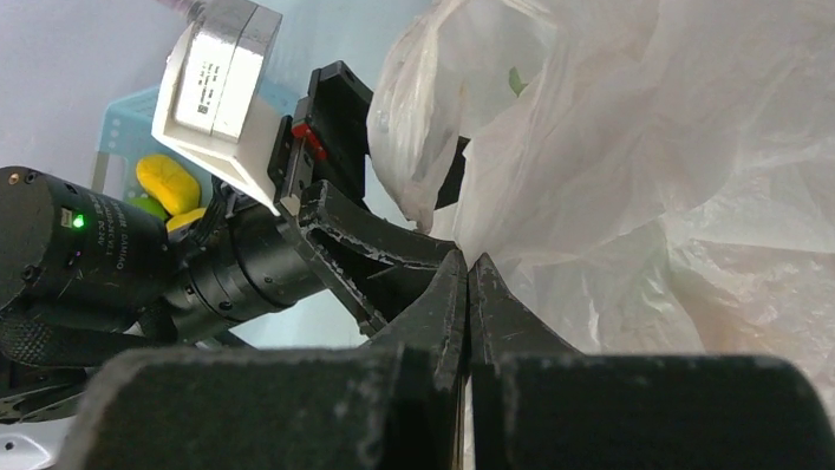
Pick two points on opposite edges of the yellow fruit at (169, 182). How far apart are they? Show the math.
Real size ≈ 4.7 cm
Edge pixels: (154, 199), (182, 169)
Apparent size = √((182 − 154)² + (199 − 169)²) = 41 px
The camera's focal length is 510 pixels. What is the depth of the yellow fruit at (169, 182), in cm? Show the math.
Distance from the camera = focal length × real size ÷ apparent size = 510 × 4.7 ÷ 41 = 58.5 cm
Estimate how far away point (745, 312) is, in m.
0.264
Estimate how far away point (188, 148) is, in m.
0.175
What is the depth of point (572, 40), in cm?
18.0
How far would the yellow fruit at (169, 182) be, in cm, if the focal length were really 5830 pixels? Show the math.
Distance from the camera = focal length × real size ÷ apparent size = 5830 × 4.7 ÷ 41 = 668.3 cm
